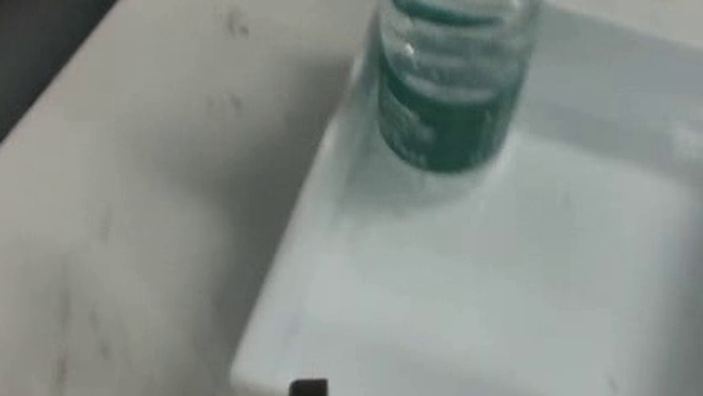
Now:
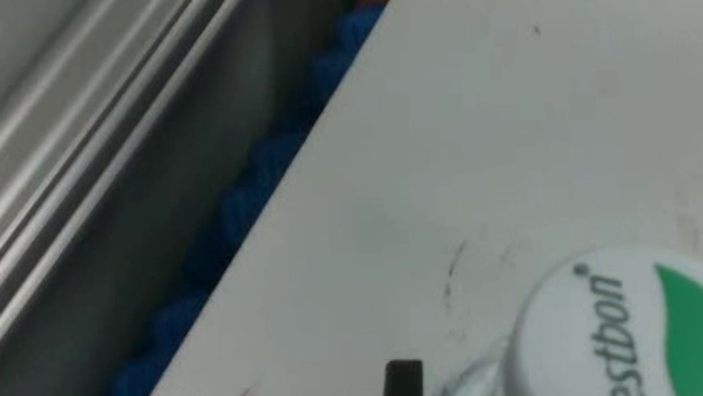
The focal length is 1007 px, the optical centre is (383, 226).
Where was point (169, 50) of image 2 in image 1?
out of view
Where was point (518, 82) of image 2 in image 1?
out of view
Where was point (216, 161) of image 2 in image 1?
out of view
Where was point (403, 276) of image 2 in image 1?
out of view
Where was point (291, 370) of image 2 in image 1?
out of view
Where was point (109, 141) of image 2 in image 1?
out of view
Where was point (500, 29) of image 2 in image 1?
out of view
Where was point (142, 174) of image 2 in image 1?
out of view
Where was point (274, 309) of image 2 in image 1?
out of view
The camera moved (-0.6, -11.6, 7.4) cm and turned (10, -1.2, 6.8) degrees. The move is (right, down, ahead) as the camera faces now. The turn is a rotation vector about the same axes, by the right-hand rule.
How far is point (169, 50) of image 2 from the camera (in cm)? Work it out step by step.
Same point in image 1: out of view, so can't triangulate
Estimated depth ≈ 65.9 cm
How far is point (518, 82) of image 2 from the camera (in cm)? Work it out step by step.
Same point in image 1: out of view, so can't triangulate
Estimated depth ≈ 56.5 cm
